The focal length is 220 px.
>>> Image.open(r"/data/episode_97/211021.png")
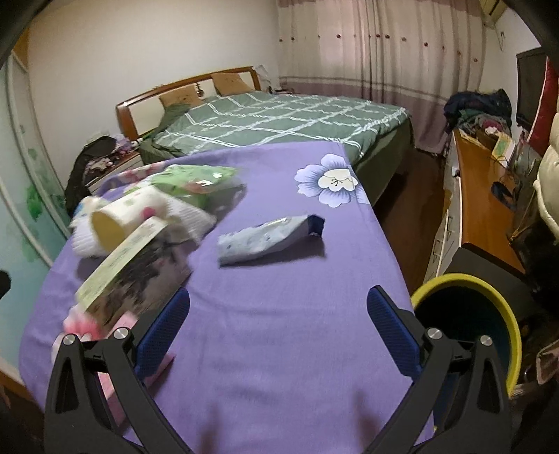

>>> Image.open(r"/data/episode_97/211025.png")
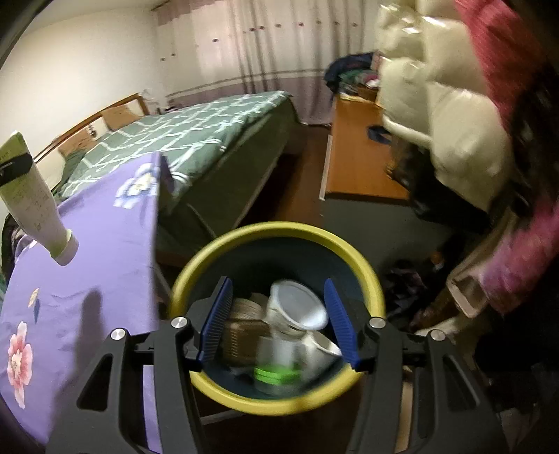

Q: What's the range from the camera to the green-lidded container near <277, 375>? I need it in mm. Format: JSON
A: {"answer_mm": 206}
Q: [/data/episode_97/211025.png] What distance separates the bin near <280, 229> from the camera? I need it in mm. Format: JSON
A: {"answer_mm": 287}
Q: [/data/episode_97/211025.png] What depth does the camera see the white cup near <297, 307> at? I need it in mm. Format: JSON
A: {"answer_mm": 292}
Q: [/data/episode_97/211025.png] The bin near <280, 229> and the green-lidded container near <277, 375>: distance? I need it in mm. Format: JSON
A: {"answer_mm": 188}
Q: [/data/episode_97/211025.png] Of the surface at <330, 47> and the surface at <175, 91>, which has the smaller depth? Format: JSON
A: {"answer": "surface at <330, 47>"}
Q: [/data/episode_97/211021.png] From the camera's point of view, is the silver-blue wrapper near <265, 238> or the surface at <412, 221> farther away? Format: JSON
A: {"answer": "surface at <412, 221>"}
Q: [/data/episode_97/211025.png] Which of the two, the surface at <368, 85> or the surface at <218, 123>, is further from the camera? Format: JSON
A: {"answer": "surface at <368, 85>"}
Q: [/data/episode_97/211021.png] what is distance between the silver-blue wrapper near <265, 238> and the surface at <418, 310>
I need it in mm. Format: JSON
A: {"answer_mm": 224}
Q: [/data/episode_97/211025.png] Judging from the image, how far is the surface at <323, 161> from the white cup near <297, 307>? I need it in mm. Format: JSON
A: {"answer_mm": 1835}
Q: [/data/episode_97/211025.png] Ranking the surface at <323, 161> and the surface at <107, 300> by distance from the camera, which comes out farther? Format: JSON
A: {"answer": "surface at <323, 161>"}
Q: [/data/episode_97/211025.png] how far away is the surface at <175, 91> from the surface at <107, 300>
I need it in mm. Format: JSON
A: {"answer_mm": 3577}
